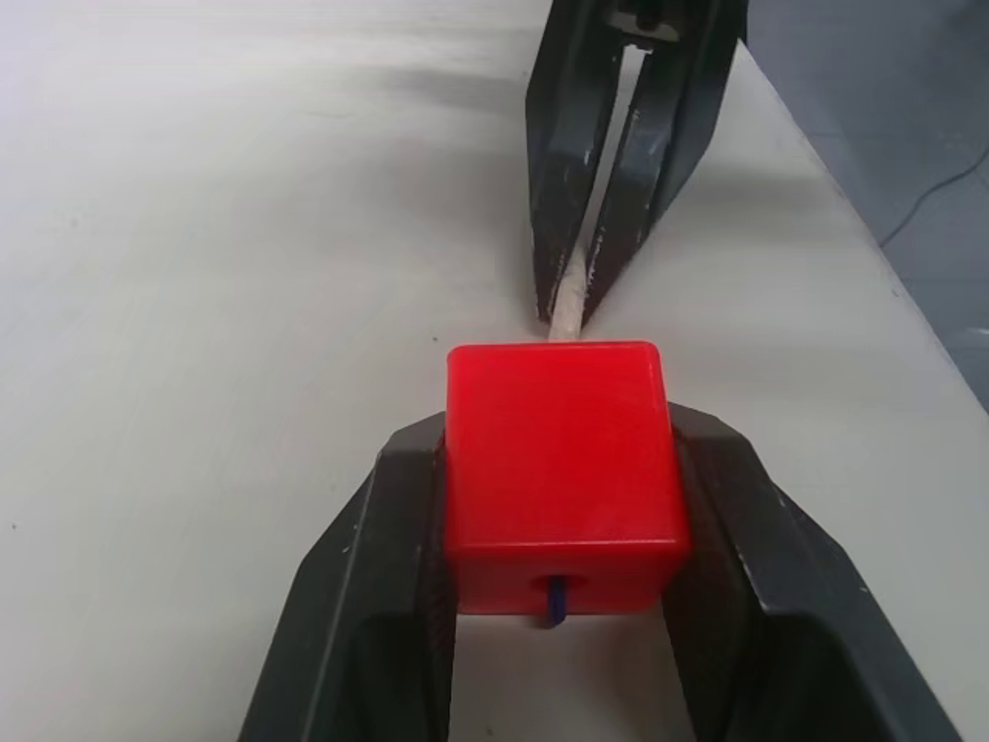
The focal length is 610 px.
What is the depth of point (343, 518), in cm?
6.9
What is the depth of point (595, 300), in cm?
11.4
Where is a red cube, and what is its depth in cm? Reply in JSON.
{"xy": [563, 449], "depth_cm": 7.4}
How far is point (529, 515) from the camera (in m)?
0.070
